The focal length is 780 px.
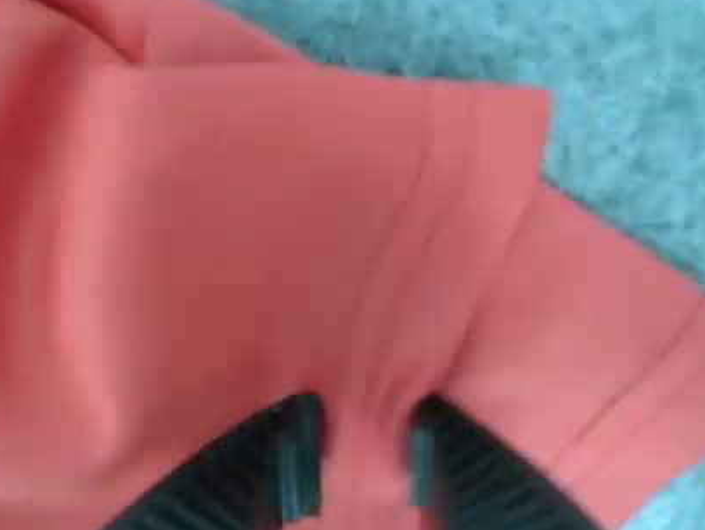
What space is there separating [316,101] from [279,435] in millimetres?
50

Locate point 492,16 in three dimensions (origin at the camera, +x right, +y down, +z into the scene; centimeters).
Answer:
(1.9, -3.3, 10.5)

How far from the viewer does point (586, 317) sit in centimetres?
11.3

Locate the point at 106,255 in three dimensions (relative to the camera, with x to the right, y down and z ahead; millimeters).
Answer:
(-35, -1, 111)

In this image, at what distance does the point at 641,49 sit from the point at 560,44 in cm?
1.1

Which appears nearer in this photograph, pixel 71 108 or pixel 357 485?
pixel 71 108

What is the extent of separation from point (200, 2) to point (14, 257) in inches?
1.75

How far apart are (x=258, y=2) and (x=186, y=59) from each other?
0.013m

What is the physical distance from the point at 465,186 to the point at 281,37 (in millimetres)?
32

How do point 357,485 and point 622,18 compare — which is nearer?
point 622,18

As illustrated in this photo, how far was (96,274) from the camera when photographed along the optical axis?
0.112 meters

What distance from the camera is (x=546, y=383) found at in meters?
0.118

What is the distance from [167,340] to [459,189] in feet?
0.160

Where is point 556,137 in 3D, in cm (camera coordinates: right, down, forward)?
(2.9, -1.8, 11.0)

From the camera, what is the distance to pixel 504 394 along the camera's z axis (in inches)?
4.71

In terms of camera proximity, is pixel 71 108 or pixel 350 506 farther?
pixel 350 506

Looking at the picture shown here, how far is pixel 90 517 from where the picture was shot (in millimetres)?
129

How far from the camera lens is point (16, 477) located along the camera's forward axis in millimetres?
123

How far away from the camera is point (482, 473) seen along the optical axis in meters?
0.107

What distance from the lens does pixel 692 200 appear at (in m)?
0.112

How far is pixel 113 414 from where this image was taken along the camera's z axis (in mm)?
121
